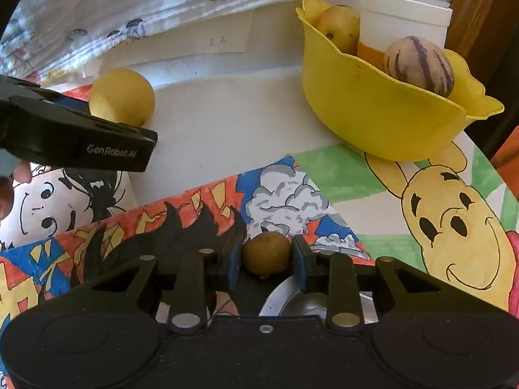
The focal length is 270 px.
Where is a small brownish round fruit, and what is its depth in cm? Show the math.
Position in the image: (266, 252)
Edge pixels: (259, 234), (274, 275)
Size in the image = √((274 − 259)² + (275 − 234)²) = 44 px
Actual size ≈ 2.3 cm
Depth = focal length × actual size / size in the image = 270 × 2.3 / 44 = 14.1 cm
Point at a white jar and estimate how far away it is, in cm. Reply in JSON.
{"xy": [401, 23], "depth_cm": 15.8}
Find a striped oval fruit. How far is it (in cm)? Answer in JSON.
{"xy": [419, 64], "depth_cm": 13.8}
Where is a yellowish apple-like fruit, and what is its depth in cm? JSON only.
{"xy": [338, 26], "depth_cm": 21.9}
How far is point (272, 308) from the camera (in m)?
0.135
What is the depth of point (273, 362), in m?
0.044
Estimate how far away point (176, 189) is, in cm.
18.5
